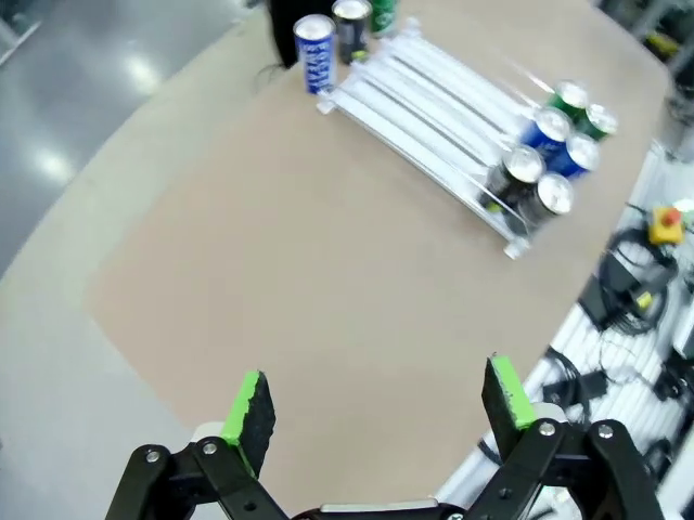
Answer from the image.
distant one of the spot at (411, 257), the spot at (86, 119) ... the spot at (86, 119)
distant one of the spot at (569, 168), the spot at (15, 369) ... the spot at (15, 369)
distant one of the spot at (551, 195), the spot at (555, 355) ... the spot at (555, 355)
